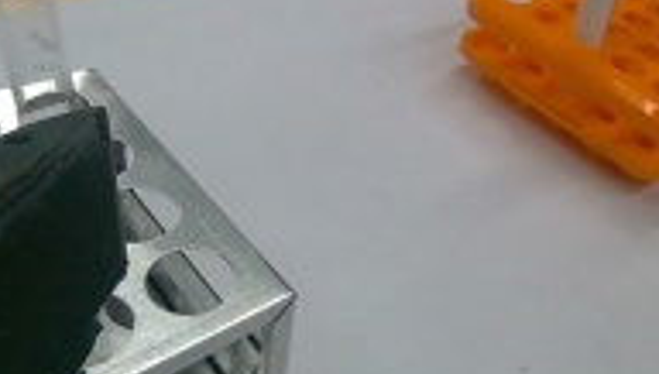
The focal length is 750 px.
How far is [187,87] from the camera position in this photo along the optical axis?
1.131 ft

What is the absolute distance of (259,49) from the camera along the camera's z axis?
37.7 cm

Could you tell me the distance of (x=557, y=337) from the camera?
26.1cm

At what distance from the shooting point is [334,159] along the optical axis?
0.321 metres

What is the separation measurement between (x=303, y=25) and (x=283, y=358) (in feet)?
0.827

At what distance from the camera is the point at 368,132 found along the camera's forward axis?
337 mm

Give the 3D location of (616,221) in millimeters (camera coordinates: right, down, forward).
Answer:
(123, 15, 311)

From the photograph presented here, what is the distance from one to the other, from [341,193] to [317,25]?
13.3 centimetres

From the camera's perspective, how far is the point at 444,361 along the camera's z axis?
24.9 centimetres

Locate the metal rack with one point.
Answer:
(197, 310)

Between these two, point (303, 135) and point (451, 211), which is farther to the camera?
point (303, 135)

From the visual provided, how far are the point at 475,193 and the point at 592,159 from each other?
70mm

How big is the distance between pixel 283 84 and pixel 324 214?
88 millimetres

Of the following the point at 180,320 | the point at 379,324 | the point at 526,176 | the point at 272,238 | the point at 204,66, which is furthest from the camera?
the point at 204,66

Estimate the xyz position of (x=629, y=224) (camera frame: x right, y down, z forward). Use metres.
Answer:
(0.129, 0.016, 0.311)

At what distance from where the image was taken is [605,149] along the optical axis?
32.1cm

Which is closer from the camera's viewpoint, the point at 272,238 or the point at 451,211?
the point at 272,238

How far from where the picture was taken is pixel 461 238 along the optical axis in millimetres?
292
